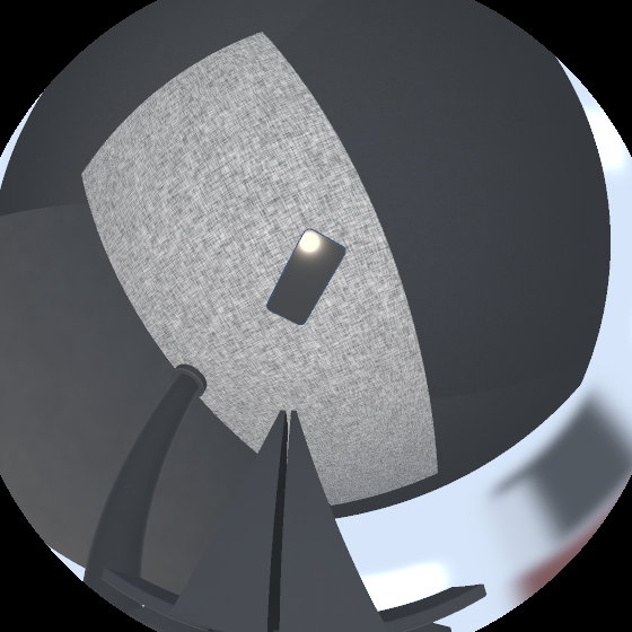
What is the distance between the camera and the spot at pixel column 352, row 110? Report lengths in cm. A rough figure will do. about 82 cm
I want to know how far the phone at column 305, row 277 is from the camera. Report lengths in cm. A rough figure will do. about 36 cm
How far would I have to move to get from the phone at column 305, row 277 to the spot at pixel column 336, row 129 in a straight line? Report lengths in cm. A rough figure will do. about 108 cm
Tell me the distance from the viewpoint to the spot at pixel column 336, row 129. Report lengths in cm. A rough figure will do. about 88 cm
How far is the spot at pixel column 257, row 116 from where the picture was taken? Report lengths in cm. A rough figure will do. about 25 cm
